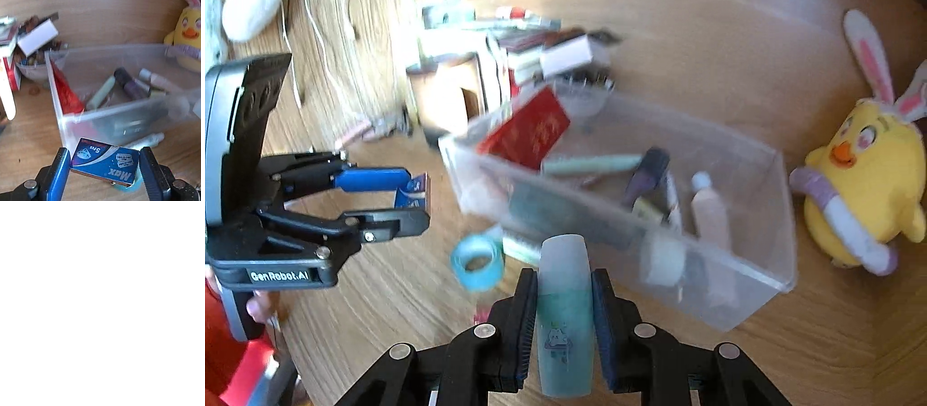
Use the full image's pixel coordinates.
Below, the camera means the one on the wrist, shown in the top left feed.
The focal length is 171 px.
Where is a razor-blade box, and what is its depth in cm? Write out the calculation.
Position in the image: (105, 164)
Opposite edges: (73, 154), (137, 170)
Size in pixels = sqrt((137 - 73)^2 + (170 - 154)^2) = 66 px
True size: about 4.8 cm
Depth = focal length * true size / size in pixels = 171 * 4.8 / 66 = 12.4 cm
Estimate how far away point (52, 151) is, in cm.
21.0
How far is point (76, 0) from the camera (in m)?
0.313
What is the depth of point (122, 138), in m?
0.210
